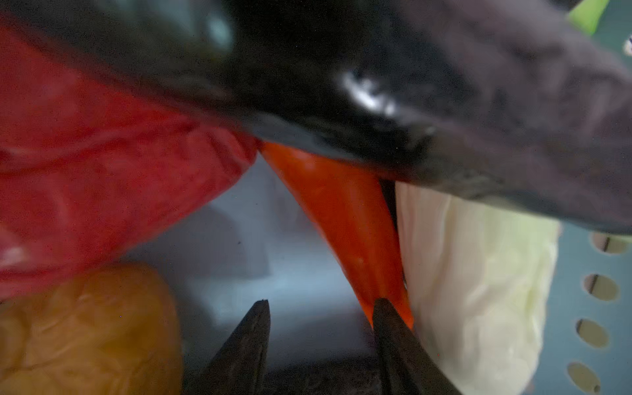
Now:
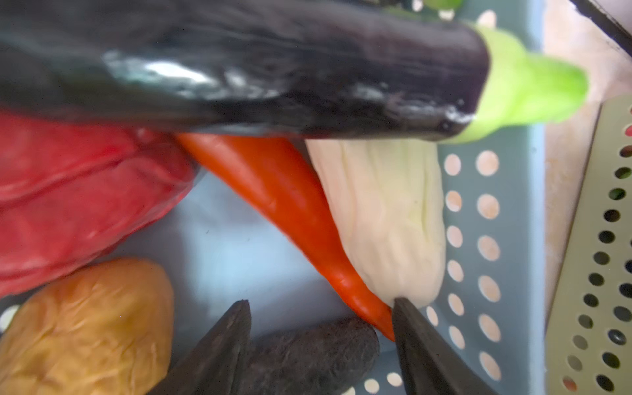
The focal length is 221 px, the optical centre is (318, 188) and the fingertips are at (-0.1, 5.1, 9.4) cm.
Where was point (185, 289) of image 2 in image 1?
[200, 306]
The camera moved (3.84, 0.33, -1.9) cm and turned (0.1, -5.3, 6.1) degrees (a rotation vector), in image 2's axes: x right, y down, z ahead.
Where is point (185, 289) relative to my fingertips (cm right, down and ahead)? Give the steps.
In image 1: (200, 306)
Lens distortion: small
With the camera's turn undone = (200, 306) rotated by (-0.1, 5.3, -6.1) degrees = (237, 312)
Parallax in x = 237 − 185 = 52 px
Pixels from centre = 237 − 318 = -81 px
Depth = (focal length × move right − pixels from centre × move ahead) / parallax = (221 × 3.84 − (-81) × (-1.9)) / 52 = (848.64 − 153.9) / 52 = 694.74 / 52 = 13.4 cm
Right of the camera ≈ -8.2 cm
Down from the camera ≈ 5.8 cm
From the fingertips = (right, down, depth) − fingertips = (-8.2, 5.8, 13.4) − (-0.1, 5.1, 9.4) = (-8.1, 0.7, 4.0) cm
Between the fingers? no
